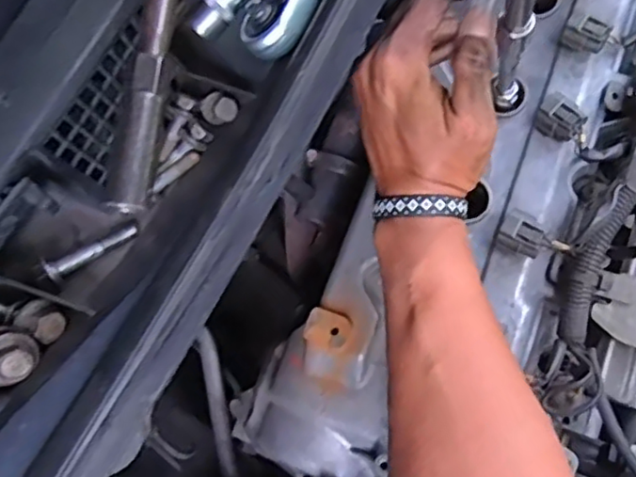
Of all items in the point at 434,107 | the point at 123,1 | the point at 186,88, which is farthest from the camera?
the point at 434,107

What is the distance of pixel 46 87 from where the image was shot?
0.225 metres

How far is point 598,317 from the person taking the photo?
409mm

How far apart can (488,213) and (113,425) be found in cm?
28.8

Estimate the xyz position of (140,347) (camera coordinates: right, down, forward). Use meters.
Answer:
(-0.056, 0.036, 0.223)

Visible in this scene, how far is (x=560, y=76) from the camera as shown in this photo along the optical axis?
43.8 centimetres

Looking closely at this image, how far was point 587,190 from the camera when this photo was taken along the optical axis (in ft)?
1.504

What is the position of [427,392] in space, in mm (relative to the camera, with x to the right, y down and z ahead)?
(56, 76, 311)

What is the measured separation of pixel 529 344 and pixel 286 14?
10.89 inches

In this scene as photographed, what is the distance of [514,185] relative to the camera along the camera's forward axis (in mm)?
433

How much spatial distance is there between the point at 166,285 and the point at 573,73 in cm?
34.5

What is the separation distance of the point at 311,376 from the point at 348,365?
0.092 feet

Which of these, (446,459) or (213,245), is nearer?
(213,245)

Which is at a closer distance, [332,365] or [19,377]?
[19,377]

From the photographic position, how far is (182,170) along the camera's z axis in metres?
0.282

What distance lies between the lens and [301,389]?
44.3cm

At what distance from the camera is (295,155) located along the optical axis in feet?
0.813

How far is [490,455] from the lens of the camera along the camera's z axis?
0.925 ft

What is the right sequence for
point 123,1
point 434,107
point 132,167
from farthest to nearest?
point 434,107, point 123,1, point 132,167

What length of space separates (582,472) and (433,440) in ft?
0.682

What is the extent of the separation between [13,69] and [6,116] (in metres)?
0.015

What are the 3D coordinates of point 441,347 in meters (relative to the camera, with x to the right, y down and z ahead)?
(0.063, 0.054, 0.313)

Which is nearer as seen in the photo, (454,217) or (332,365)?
(454,217)
